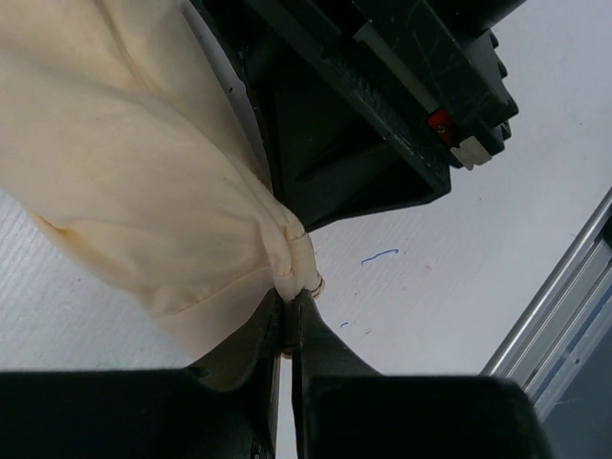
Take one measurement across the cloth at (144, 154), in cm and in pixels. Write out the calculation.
True span ≈ 8.6 cm
Endpoints: (32, 218), (230, 107)
Span in the image = sqrt((230 - 32)^2 + (218 - 107)^2) = 227 px
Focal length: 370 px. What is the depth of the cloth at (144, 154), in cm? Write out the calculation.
Depth = focal length * true span / span in the image = 370 * 8.6 / 227 = 14.0 cm
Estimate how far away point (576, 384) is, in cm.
30.8
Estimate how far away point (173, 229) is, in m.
0.15
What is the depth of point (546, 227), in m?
0.25
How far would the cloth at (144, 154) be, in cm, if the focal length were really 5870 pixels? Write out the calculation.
Depth = focal length * true span / span in the image = 5870 * 8.6 / 227 = 222.4 cm
